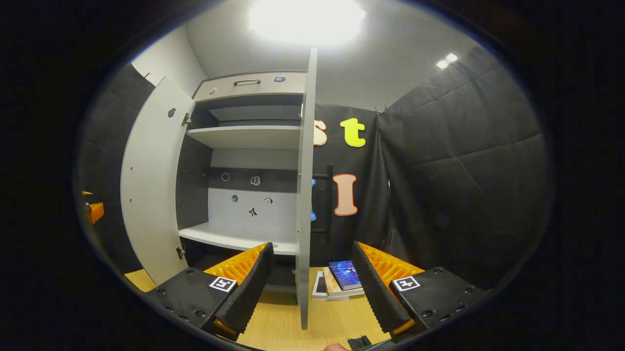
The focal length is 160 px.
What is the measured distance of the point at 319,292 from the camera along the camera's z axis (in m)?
0.515

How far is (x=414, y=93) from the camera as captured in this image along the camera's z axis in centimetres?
70.3

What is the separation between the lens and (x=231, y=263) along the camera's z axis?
0.302 feet

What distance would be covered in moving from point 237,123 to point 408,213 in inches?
45.52

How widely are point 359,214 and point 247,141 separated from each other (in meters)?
0.863

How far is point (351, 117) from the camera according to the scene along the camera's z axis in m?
1.143

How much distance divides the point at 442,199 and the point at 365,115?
0.943 metres

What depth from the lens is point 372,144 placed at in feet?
3.645

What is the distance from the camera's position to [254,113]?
686 millimetres

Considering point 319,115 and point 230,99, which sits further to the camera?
point 319,115

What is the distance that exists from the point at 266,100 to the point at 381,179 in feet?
2.931

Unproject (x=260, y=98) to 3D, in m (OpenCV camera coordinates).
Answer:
(-0.210, -0.363, 0.521)

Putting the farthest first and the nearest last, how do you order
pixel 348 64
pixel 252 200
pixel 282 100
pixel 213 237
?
pixel 348 64 → pixel 252 200 → pixel 282 100 → pixel 213 237

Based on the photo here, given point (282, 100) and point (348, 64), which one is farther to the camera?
point (348, 64)

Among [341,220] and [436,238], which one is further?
[341,220]

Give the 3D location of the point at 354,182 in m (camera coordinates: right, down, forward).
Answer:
(0.278, 0.029, 1.056)

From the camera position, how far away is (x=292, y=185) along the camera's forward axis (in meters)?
0.785

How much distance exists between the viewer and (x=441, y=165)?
0.544 meters

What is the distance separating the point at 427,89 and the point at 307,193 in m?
1.011

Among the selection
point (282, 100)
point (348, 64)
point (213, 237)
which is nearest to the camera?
point (213, 237)

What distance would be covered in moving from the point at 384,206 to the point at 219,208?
1017 millimetres

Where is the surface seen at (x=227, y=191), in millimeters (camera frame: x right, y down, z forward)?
(-458, 78, 740)

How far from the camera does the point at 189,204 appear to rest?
53.9cm
